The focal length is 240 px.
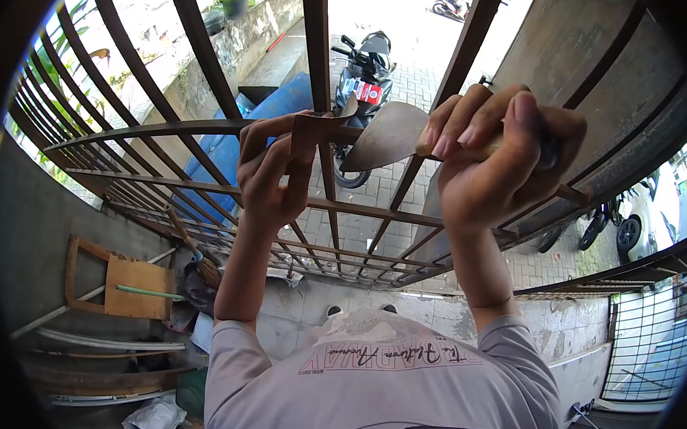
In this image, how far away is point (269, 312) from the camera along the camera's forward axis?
1367mm

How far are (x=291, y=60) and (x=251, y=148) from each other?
2414mm

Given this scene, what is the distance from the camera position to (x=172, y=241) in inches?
55.81

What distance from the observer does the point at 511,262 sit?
1678 millimetres

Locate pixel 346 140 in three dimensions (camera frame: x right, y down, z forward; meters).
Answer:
(0.003, -0.075, 0.233)

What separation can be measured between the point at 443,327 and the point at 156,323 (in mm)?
2008

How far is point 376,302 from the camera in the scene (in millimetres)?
1432

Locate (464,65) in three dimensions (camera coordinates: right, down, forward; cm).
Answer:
(8.9, -11.3, 13.5)

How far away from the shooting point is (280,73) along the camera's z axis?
1961 millimetres

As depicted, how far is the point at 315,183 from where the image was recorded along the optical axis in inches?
77.18

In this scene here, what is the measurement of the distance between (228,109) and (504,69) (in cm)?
108.4

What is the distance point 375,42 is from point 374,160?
2.266 m

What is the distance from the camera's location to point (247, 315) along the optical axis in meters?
0.364

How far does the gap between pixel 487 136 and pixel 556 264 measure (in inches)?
102.60

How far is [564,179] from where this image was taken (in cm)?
21.4

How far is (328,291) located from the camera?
145.7 centimetres

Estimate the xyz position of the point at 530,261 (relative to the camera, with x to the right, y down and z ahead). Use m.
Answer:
(1.734, 0.432, 1.672)
